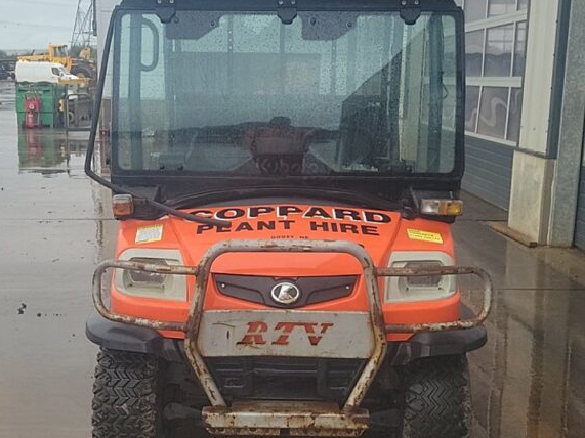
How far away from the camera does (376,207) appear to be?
144 inches

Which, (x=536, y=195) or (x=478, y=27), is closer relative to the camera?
(x=536, y=195)

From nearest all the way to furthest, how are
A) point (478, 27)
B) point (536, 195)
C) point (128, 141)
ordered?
point (128, 141), point (536, 195), point (478, 27)

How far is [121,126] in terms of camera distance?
12.3 ft

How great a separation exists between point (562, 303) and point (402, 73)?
354 centimetres

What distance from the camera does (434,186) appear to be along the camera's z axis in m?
3.81

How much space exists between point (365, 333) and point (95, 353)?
2.66 m

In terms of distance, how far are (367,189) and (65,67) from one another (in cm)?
3704

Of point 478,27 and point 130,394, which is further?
point 478,27

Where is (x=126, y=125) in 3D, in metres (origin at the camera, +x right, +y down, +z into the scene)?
(-0.81, -0.46, 3.74)

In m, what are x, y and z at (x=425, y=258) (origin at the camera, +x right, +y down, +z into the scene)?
(0.56, 0.17, 3.31)

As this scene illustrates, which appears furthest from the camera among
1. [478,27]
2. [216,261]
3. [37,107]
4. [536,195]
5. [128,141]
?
[37,107]

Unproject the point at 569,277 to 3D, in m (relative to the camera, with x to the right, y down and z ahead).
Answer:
(2.56, 0.55, 7.32)

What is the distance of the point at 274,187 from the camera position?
3689 millimetres

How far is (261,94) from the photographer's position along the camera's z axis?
3.74m

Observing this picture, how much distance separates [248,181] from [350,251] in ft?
2.90

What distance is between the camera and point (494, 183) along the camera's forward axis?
1116 cm

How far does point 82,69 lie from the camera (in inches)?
1630

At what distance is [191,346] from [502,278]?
15.9ft

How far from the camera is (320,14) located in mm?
3697

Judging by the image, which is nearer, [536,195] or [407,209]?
[407,209]

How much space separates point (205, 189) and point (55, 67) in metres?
32.4

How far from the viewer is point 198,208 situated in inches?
141
